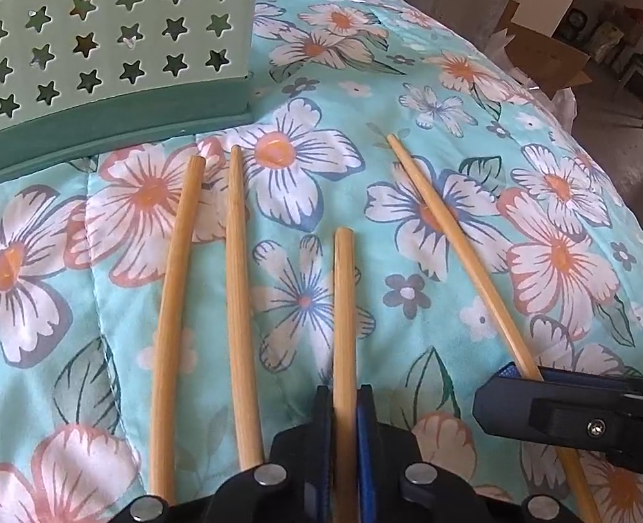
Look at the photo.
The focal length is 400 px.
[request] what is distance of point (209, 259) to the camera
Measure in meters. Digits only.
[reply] 0.13
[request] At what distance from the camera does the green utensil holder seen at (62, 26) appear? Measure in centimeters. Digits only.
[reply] 11
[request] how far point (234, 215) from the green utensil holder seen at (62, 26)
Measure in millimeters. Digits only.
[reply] 107
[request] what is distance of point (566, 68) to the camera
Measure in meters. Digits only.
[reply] 0.86
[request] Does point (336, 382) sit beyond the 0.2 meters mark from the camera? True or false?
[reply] false
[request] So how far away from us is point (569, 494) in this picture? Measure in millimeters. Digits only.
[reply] 103
